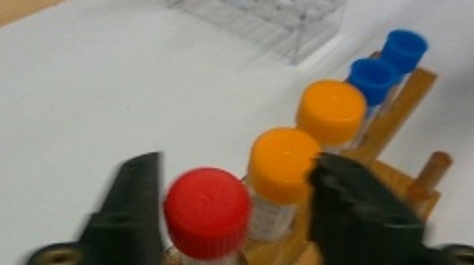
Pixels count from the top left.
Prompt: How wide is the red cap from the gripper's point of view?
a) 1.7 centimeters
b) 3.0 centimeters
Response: a) 1.7 centimeters

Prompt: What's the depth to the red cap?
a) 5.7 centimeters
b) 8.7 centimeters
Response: b) 8.7 centimeters

